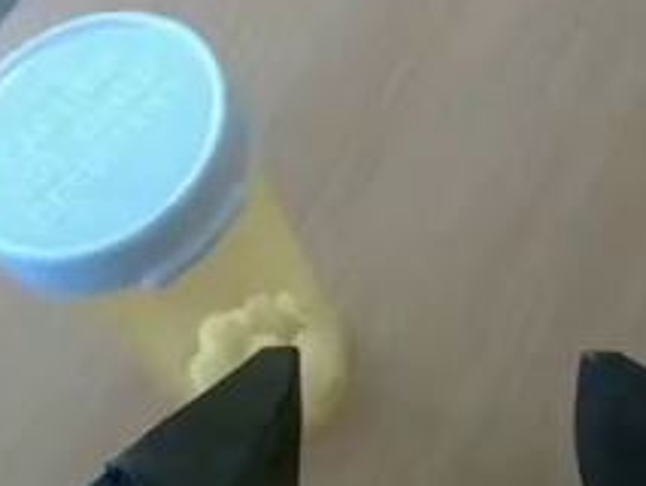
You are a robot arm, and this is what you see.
> Checking: how far is point (238, 356) from my camera right now (cm)? Return JSON.
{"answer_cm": 11.9}
> From where this photo was taken, how far away is point (165, 448) (cm)? Return JSON.
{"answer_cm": 8.0}
> does point (371, 107) sit closer to the lens than point (53, 198) does
Return JSON.
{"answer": false}
> distance camera point (365, 280)
Use cm. Return JSON.
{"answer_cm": 14.3}
> how far away is point (459, 262) from the camera in this shot
Use cm. Return JSON.
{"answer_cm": 14.1}
> the camera and point (244, 314) more than 26 cm apart? Return JSON.
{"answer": false}
